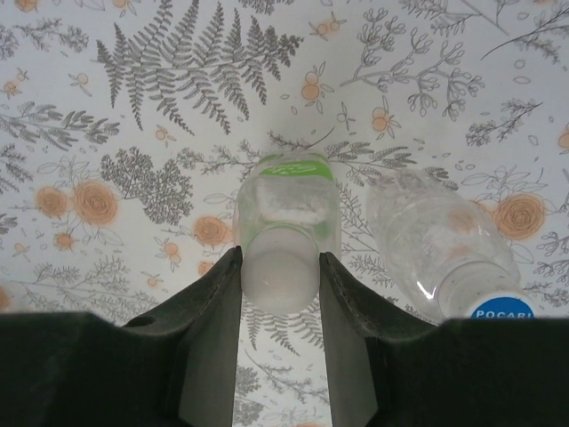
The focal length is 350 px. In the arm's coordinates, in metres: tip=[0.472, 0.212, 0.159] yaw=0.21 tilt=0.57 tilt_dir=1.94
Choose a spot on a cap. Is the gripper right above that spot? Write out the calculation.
Cap: pixel (281, 267)
Where the gripper would land: (282, 257)
Offset right in the image ~ 0.001 m
Offset up in the image ~ 0.001 m
Image right, in the arm's axes = (cos(yaw), sin(yaw)) = (cos(0.21), sin(0.21)) = (0.978, 0.208)
Image up, in the arm's axes = (-sin(yaw), cos(yaw)) = (-0.208, 0.978)
Move = offset right * image right + offset up * image up = 0.001 * (0.978, 0.208) + 0.001 * (-0.208, 0.978) = (0.001, 0.001) m
Goal = tip + move = (0.472, 0.212) + (0.001, 0.001) = (0.473, 0.213) m
Length of the move = sqrt(0.001**2 + 0.001**2) = 0.001 m
Lined up (within 0.02 m)? 0.001 < 0.02, so yes
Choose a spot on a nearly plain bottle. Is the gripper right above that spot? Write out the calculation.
Nearly plain bottle: pixel (281, 235)
Where the gripper would land: (282, 257)
Offset right in the image ~ 0.000 m
Offset up in the image ~ 0.011 m
Image right, in the arm's axes = (cos(yaw), sin(yaw)) = (cos(0.21), sin(0.21)) = (0.978, 0.208)
Image up, in the arm's axes = (-sin(yaw), cos(yaw)) = (-0.208, 0.978)
Move = offset right * image right + offset up * image up = 0.000 * (0.978, 0.208) + 0.011 * (-0.208, 0.978) = (-0.002, 0.011) m
Goal = tip + move = (0.472, 0.212) + (-0.002, 0.011) = (0.470, 0.223) m
Length of the move = sqrt((-0.002)**2 + 0.011**2) = 0.011 m
Lined up (within 0.02 m)? 0.011 < 0.02, so yes
